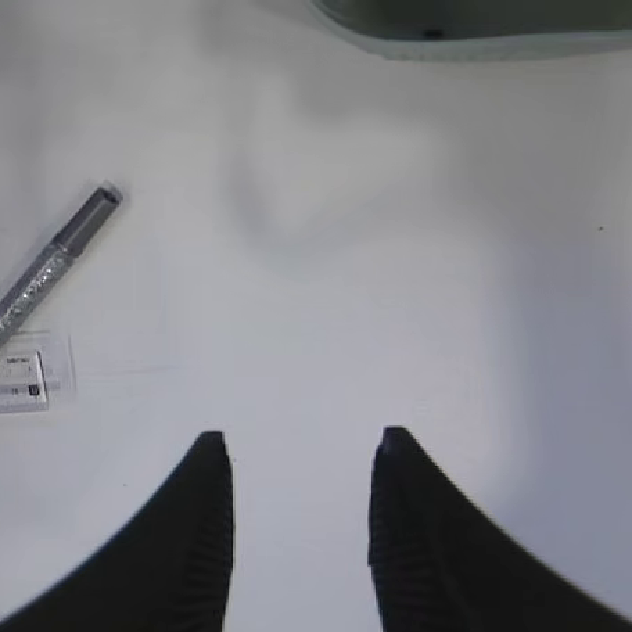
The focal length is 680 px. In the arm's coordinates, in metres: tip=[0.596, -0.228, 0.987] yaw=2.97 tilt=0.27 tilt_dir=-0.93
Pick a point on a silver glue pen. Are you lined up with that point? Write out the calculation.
Silver glue pen: pixel (58, 255)
Going straight down, the gripper lands at: (373, 262)
Gap right in the picture ≈ -0.143 m
Gap up in the picture ≈ 0.001 m
Picture right, in the arm's axes = (cos(yaw), sin(yaw)) = (cos(2.97), sin(2.97)) = (-0.985, 0.171)
Picture up, in the arm's axes = (-sin(yaw), cos(yaw)) = (-0.171, -0.985)
Move = gap right × picture right + gap up × picture up = -0.143 × (-0.985, 0.171) + 0.001 × (-0.171, -0.985) = (0.141, -0.025) m
Target = tip + move = (0.596, -0.228) + (0.141, -0.025) = (0.737, -0.253) m
Distance to move = √(0.141² + (-0.025)²) = 0.143 m
Lined up (within 0.02 m)? 0.143 ≥ 0.02, so no
